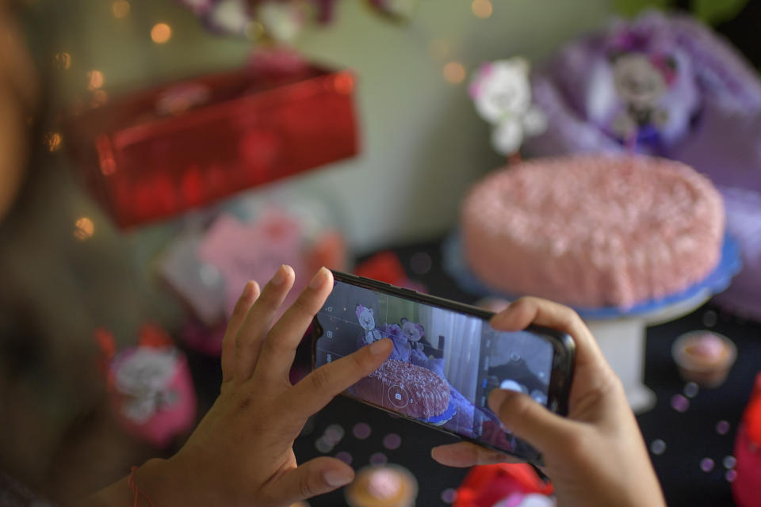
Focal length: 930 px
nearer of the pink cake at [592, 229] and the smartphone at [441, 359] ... the smartphone
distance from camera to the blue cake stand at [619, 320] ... 86.5 centimetres
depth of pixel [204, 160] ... 86.3 centimetres
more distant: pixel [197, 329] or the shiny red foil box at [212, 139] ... pixel [197, 329]
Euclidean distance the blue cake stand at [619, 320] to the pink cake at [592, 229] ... 8.8 centimetres
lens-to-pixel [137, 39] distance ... 98.2 centimetres
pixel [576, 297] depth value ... 84.9 centimetres
